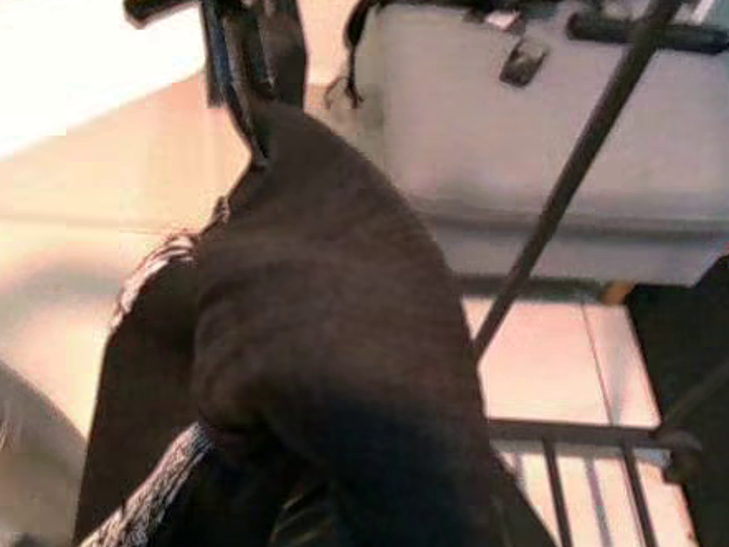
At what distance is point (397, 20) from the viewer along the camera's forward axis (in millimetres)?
1039

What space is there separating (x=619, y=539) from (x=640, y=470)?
10.9cm

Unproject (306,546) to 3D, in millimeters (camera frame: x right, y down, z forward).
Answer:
(-6, 29, 68)

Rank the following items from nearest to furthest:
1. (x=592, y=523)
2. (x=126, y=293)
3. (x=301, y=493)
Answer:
(x=301, y=493)
(x=126, y=293)
(x=592, y=523)

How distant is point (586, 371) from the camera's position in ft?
3.51

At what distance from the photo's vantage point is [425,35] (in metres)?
1.03

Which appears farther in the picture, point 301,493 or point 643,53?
point 643,53

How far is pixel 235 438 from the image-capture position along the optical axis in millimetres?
91

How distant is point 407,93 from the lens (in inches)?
37.06

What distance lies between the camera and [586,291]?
3.706ft

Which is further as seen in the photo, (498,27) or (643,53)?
(498,27)

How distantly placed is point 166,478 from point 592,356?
1.07 m

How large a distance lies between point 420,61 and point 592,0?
290mm

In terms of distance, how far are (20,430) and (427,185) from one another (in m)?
0.60

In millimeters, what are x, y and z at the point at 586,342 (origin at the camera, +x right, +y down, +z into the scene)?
(365, 115, 1106)

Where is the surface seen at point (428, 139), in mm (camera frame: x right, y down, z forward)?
(85, -177, 900)

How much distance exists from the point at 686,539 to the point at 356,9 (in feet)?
2.96

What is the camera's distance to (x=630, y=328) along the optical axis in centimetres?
112.6

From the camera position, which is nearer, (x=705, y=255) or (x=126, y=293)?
(x=126, y=293)

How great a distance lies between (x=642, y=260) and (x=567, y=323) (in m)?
0.22

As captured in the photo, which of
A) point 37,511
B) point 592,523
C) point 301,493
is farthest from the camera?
point 592,523

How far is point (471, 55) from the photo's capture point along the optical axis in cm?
102.0

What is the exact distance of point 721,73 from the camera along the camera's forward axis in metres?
1.03
